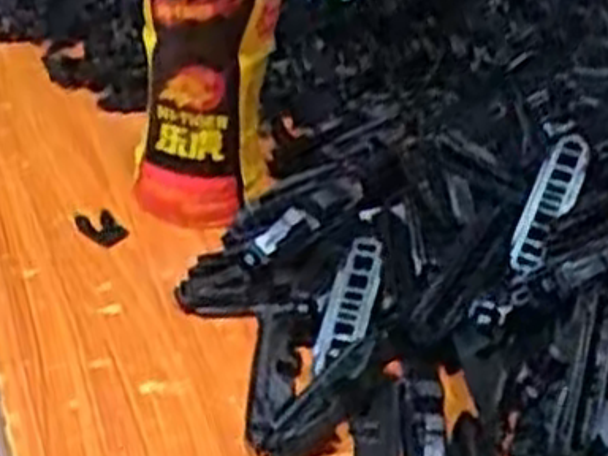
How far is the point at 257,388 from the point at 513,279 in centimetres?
12.8

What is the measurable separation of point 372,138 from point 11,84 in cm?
23.0

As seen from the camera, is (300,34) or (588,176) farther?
(300,34)

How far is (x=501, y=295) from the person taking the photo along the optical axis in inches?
20.76

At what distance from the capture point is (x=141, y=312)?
0.559 metres

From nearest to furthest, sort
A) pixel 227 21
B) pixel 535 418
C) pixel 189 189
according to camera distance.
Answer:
pixel 535 418, pixel 227 21, pixel 189 189

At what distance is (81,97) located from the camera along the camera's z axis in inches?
28.06

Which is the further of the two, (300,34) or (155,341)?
(300,34)

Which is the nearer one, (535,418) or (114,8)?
(535,418)

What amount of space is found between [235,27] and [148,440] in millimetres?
200

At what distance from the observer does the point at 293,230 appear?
0.570 meters

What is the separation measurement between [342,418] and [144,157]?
19.6 centimetres

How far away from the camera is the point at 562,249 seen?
20.79 inches

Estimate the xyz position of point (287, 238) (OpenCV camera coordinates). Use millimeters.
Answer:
(-8, 5, 568)

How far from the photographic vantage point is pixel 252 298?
55.4 cm

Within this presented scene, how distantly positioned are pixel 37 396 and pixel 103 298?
7.6 centimetres

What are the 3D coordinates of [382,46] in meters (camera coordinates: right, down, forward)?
(0.050, -0.116, 0.733)

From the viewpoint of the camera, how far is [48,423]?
1.599ft

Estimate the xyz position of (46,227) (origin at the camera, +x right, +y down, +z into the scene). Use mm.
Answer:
(-139, 0, 607)

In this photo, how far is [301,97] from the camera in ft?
2.347

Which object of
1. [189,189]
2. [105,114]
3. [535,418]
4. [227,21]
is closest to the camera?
[535,418]

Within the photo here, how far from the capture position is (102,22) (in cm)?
76.5

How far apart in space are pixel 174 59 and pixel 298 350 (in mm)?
159
